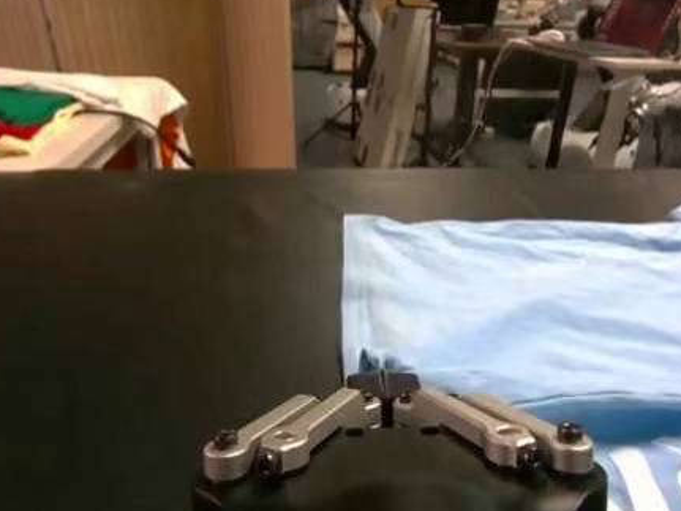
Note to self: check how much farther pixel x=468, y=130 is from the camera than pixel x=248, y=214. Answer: Around 1.739 metres.
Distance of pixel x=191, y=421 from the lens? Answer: Around 0.257 metres.
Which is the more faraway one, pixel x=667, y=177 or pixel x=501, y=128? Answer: Pixel x=501, y=128.
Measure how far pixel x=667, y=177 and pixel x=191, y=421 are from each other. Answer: Around 0.564 metres.
